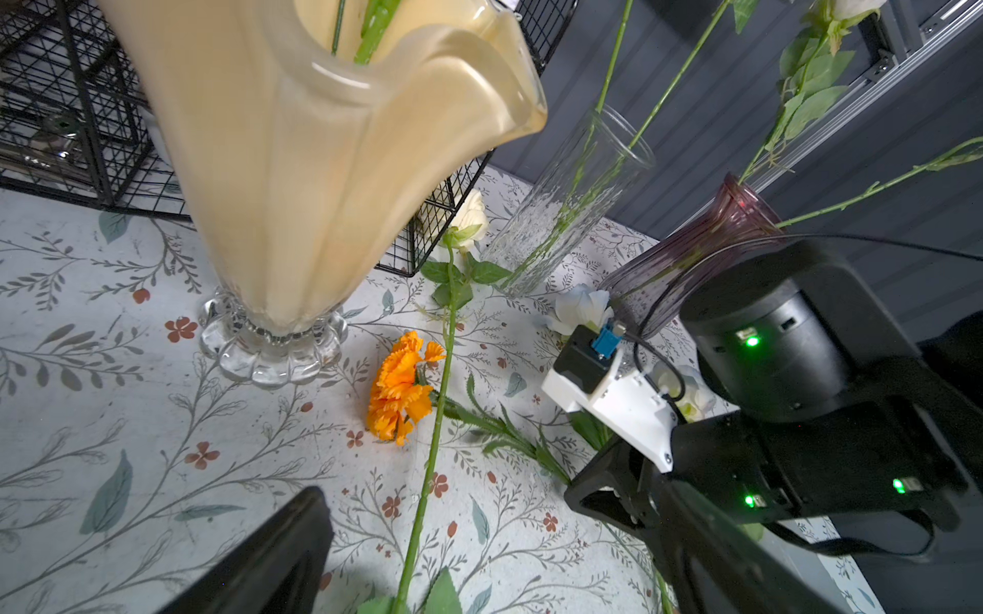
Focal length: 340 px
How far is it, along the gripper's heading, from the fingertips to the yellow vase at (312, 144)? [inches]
approx. 1.7 inches
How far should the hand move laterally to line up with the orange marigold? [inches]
2.5 inches to the left
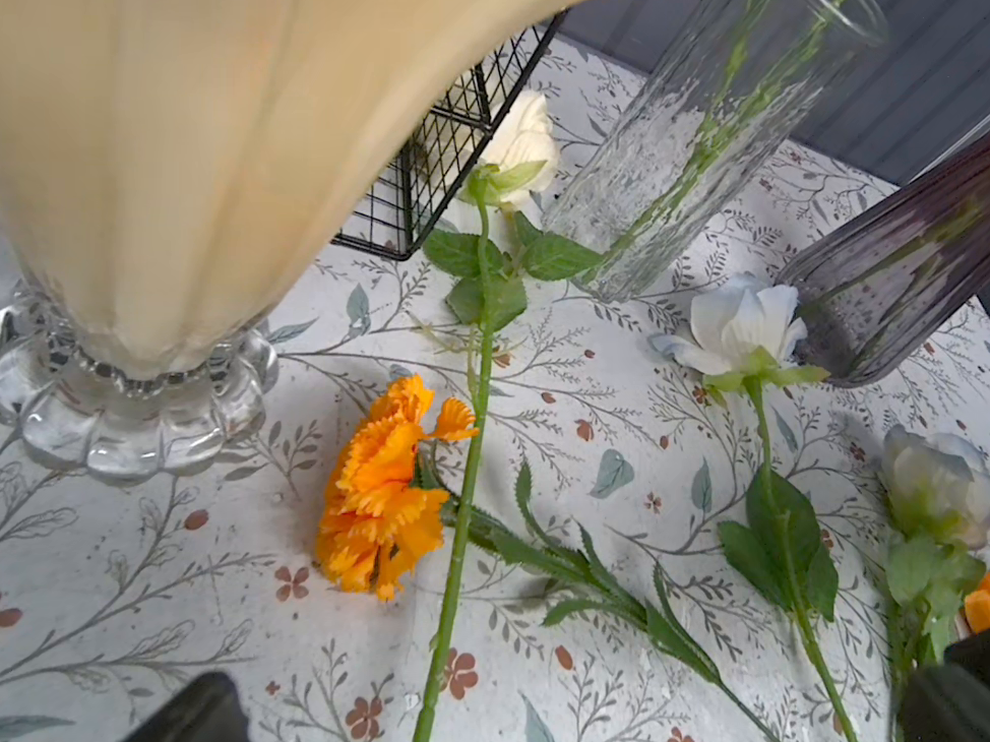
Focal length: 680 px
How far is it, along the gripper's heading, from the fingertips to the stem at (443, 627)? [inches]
approx. 4.2 inches
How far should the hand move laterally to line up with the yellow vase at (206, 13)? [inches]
2.0 inches to the left
